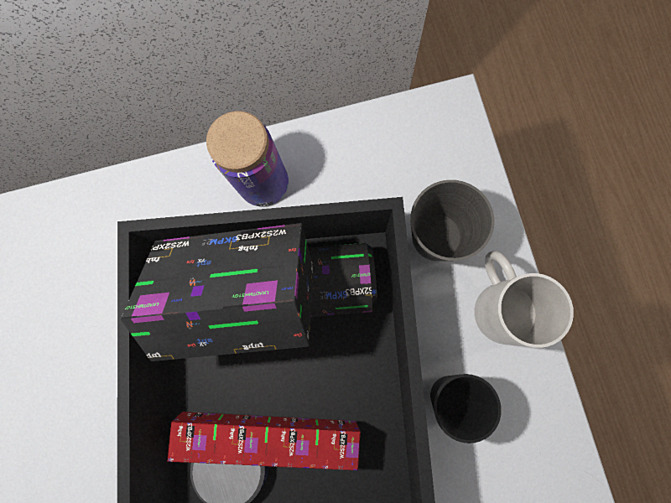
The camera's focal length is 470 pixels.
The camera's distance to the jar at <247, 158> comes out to 47.0 cm.
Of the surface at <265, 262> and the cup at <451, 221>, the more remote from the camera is the cup at <451, 221>.
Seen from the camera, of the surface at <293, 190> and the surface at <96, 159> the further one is the surface at <96, 159>.
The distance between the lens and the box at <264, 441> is 48.3 cm.
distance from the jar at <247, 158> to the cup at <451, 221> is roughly 27.2 cm
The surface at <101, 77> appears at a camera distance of 74.9 cm.
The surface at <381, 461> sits 55.0 cm from the camera.
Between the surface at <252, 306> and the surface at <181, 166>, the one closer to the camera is the surface at <252, 306>.
